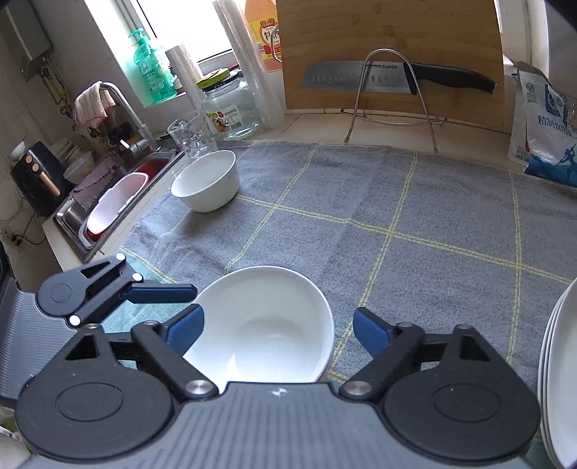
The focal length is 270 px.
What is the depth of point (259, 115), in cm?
52.2
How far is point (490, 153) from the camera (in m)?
0.289
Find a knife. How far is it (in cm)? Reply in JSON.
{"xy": [383, 77], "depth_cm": 30.2}
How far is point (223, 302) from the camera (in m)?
0.178
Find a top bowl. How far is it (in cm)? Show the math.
Pixel: (205, 196)
Endpoints: (182, 200), (236, 166)
Size in pixels = sqrt((236 - 182)**2 + (200 - 166)**2) = 64 px
Real size ~ 8.8 cm
Distance = focal length * real size / size in pixels = 270 * 8.8 / 64 = 37.1 cm
